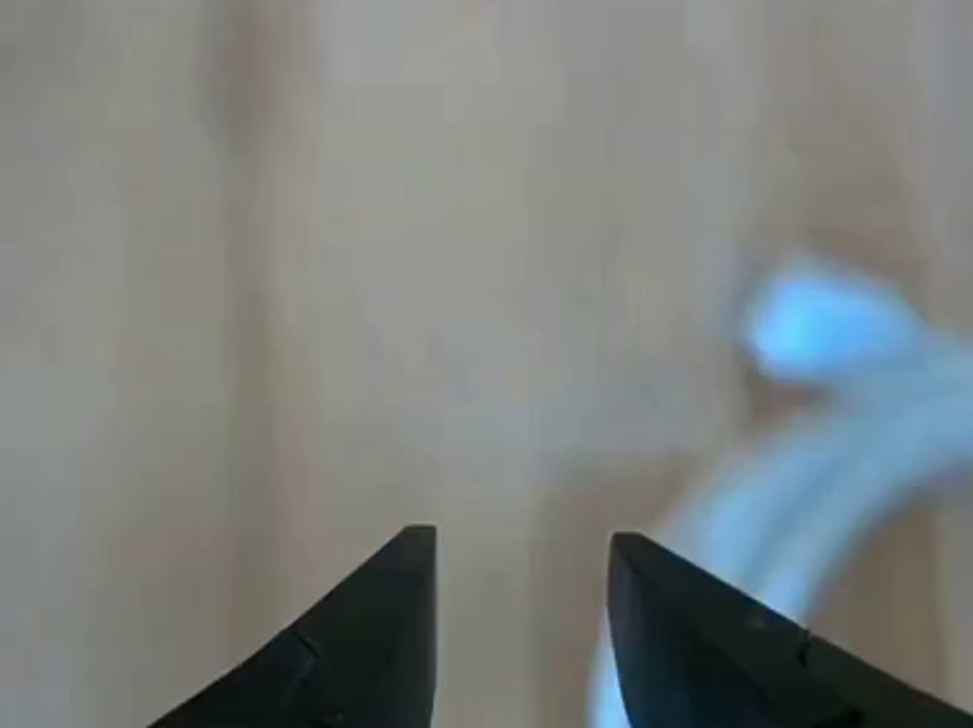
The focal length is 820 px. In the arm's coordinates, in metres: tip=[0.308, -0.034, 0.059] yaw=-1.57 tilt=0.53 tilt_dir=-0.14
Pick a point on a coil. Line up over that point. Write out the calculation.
Coil: pixel (949, 489)
Spot straight below the gripper: (476, 567)
Error right in the image ≈ 0.104 m
Error up in the image ≈ 0.016 m
Image right, in the arm's axes = (cos(yaw), sin(yaw)) = (cos(-1.57), sin(-1.57)) = (0.001, -1.000)
Image up, in the arm's axes = (-sin(yaw), cos(yaw)) = (1.000, 0.001)
Move = error right × image right + error up × image up = 0.104 × (0.001, -1.000) + 0.016 × (1.000, 0.001) = (0.016, -0.104) m
Goal = tip + move = (0.308, -0.034) + (0.016, -0.104) = (0.324, -0.138) m
Length of the move = √(0.016² + (-0.104)²) = 0.105 m
Lined up before the move (within 0.02 m)? 0.105 ≥ 0.02, so no
